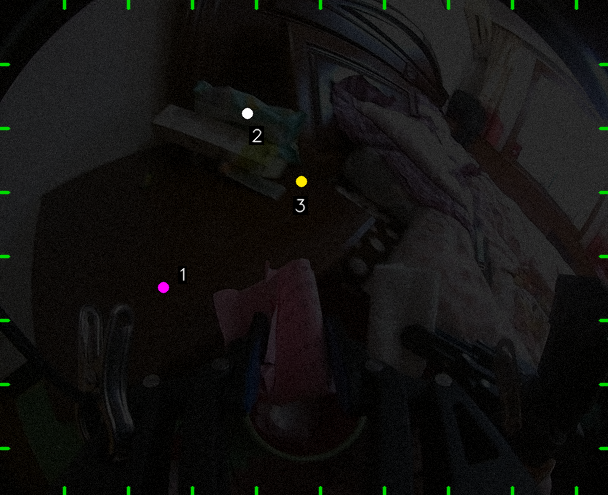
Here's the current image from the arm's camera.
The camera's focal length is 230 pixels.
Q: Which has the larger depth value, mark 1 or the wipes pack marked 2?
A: The wipes pack marked 2
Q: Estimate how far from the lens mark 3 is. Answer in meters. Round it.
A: 0.36 meters
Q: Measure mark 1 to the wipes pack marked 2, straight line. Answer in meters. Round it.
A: 0.25 meters
